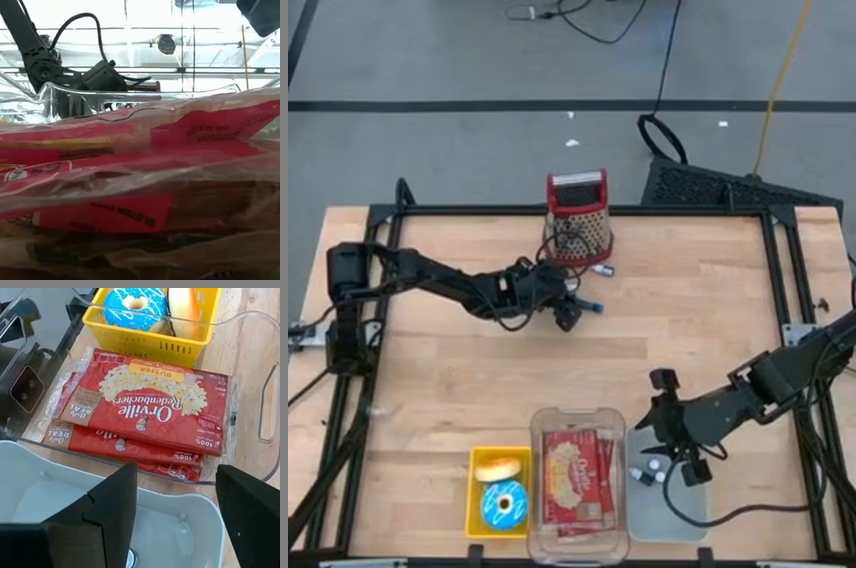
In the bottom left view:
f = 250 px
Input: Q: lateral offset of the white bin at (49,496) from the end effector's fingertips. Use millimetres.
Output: left 115 mm
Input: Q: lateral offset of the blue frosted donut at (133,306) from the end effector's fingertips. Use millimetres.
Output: left 33 mm
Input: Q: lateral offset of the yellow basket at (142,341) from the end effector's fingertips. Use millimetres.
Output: left 21 mm
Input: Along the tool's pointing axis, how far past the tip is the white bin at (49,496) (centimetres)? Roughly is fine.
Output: approximately 12 cm
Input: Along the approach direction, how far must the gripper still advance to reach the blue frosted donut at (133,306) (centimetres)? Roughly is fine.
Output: approximately 24 cm
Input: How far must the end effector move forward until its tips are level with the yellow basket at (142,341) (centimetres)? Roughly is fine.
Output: approximately 22 cm
